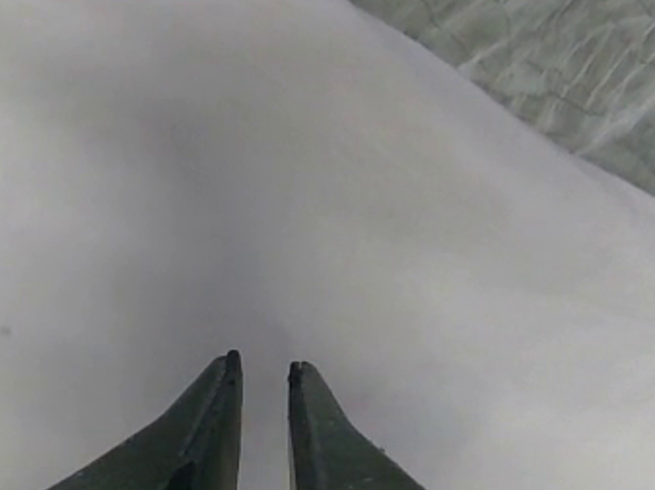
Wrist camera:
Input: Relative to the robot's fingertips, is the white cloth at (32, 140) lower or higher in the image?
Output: Higher
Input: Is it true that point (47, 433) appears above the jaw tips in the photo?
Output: No
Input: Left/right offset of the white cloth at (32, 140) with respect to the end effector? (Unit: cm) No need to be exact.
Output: Left by 4cm
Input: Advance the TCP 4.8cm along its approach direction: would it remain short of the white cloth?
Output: No
